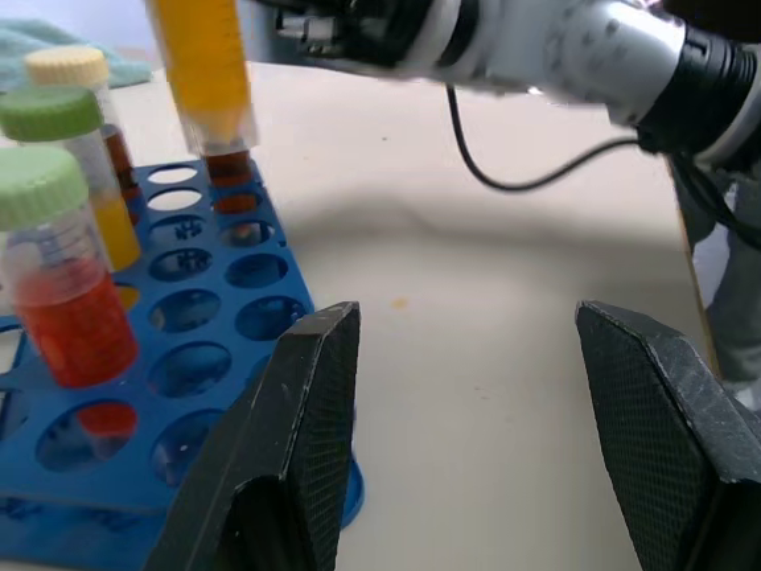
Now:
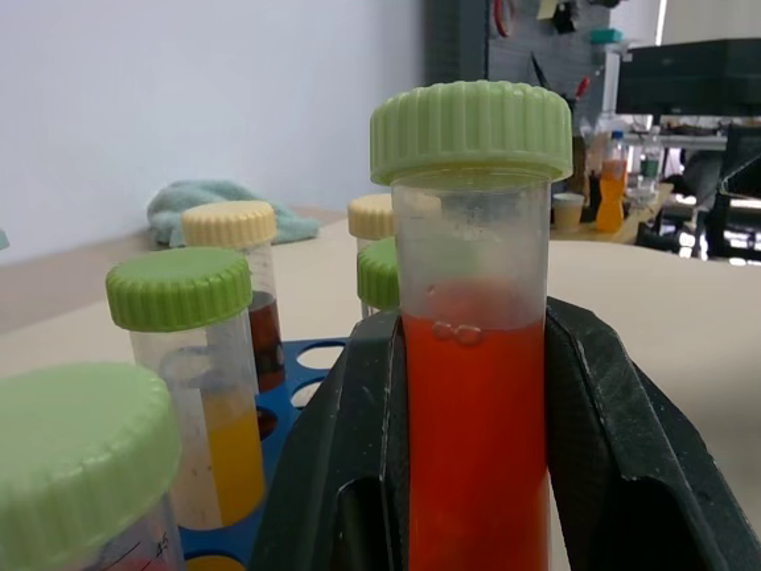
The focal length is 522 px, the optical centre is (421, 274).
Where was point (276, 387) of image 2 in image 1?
[134, 198]
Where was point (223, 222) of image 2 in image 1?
[62, 66]
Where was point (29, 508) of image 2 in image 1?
[19, 204]
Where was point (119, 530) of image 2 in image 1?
[61, 222]
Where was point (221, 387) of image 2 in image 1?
[92, 183]
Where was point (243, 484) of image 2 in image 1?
[122, 250]
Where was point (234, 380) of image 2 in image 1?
[101, 178]
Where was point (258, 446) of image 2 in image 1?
[127, 226]
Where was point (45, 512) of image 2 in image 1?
[27, 206]
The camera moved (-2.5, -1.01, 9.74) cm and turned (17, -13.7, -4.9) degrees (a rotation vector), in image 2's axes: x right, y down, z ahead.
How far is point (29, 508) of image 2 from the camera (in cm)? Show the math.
Same point in image 1: (19, 204)
Lens distortion: too large to triangulate
Estimated depth: about 6.0 cm
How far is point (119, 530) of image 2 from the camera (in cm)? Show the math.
Same point in image 1: (61, 222)
Lens distortion: small
Corrected for the turn = (61, 222) rotated by (-17, 13.7, 4.9) degrees = (219, 353)
Shift in y = 353 - 530 = -177 px
Pixels from centre = 353 - 274 = 79 px
Depth = (focal length * move down - pixels from centre * move ahead) / shift = (522 * (-1.01) - 79 * 9.74) / (-177) = (-527.22 - 769.46) / (-177) = -1296.68 / (-177) = 7.3 cm
